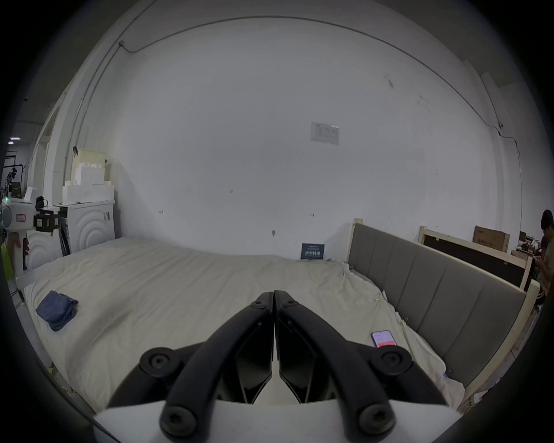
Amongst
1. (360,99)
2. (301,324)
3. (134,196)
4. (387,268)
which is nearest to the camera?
(301,324)

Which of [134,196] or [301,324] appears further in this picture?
[134,196]

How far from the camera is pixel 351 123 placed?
108.5 cm

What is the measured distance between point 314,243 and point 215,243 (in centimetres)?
76.2

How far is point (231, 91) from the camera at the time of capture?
1035mm

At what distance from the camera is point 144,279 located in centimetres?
59.8

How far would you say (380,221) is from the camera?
1.194 m

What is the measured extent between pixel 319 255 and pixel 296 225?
303mm

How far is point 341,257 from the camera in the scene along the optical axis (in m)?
1.229

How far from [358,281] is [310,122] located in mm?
1140

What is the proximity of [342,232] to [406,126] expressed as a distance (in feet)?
4.098

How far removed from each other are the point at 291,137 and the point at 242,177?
47.1cm

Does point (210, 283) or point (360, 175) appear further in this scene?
point (360, 175)

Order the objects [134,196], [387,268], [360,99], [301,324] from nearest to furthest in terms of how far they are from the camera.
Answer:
[301,324]
[387,268]
[360,99]
[134,196]

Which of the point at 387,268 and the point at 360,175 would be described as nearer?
the point at 387,268

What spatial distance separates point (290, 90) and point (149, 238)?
69.67 inches

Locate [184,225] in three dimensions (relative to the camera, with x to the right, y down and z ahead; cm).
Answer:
(-74.4, 2.7, 118.9)

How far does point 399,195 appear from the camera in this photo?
116.3 cm

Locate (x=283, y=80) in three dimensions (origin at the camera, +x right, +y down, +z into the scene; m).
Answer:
(0.052, -1.168, 1.026)

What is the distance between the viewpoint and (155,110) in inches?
40.55

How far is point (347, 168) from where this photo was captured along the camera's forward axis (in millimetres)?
1140

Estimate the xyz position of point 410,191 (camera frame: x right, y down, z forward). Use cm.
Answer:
(121.6, -27.4, 115.7)

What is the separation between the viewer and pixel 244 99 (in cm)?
105.1
